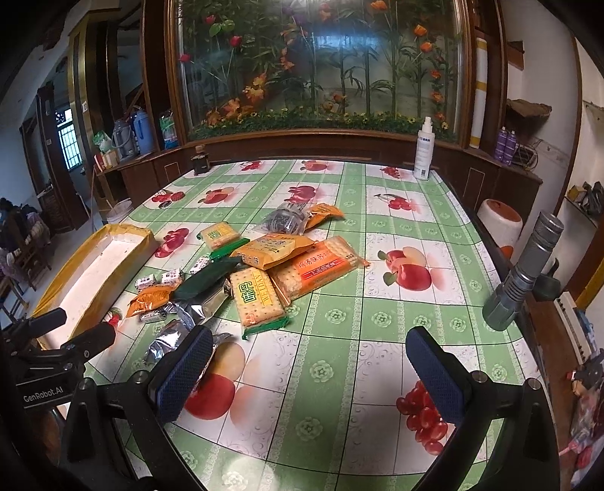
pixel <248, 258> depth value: 0.282 m
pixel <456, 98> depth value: 0.907 m
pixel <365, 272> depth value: 0.300 m
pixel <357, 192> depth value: 0.482 m
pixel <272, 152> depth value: 1.271 m
